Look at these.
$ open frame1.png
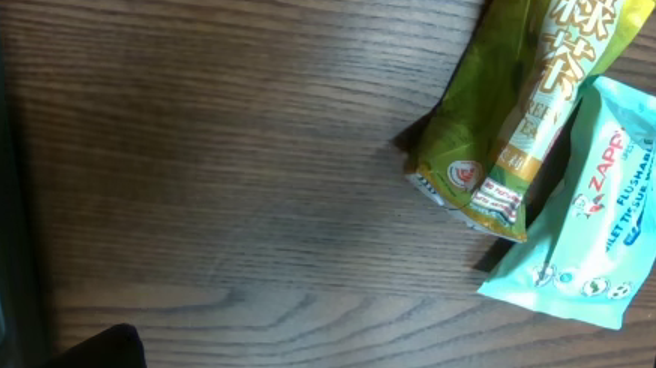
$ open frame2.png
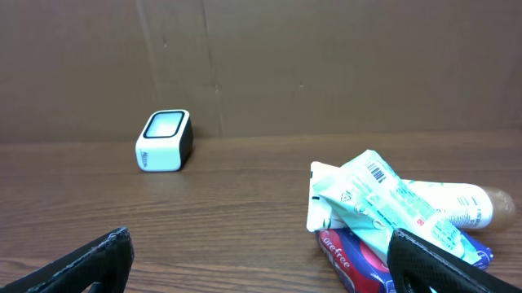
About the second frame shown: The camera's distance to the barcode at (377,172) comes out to 0.259 meters.
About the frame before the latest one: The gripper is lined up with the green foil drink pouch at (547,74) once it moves 0.056 meters to the right and 0.030 meters up.
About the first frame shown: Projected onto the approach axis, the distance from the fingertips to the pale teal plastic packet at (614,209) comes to 0.121 meters.
